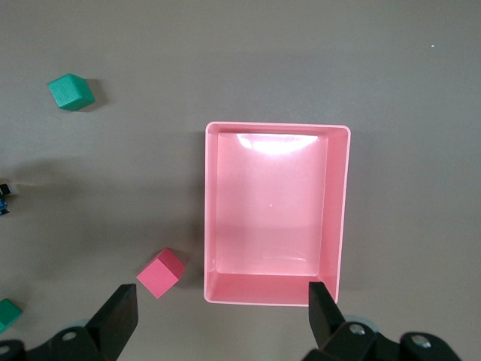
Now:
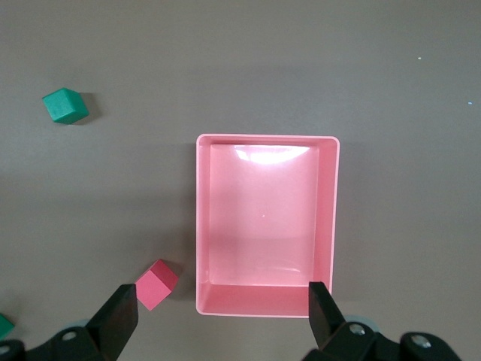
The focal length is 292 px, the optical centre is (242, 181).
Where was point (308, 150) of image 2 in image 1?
[317, 139]
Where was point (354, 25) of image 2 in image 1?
[366, 11]
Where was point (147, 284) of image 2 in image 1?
[155, 272]
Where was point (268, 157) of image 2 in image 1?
[277, 146]
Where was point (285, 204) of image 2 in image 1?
[293, 193]
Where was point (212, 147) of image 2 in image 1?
[220, 136]
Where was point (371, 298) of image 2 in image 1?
[377, 287]
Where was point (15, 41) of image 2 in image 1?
[18, 25]
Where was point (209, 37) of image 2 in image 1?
[217, 23]
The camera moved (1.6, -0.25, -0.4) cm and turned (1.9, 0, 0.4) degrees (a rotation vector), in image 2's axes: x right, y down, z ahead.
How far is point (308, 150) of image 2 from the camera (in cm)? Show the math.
In image 1: (317, 139)
Lens distortion: small
With the camera's turn undone = (317, 139) rotated by (-1.9, 0, -0.4) degrees = (316, 148)
Disparity in x = 316 − 308 = 8 px, too small to triangulate
Depth ≈ 57.9 cm
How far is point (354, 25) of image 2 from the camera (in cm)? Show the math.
In image 1: (366, 11)
Lens distortion: small
With the camera's turn undone = (366, 11) rotated by (-1.9, 0, -0.4) degrees = (363, 23)
Disparity in x = 363 − 354 = 9 px, too small to triangulate
Depth ≈ 55.5 cm
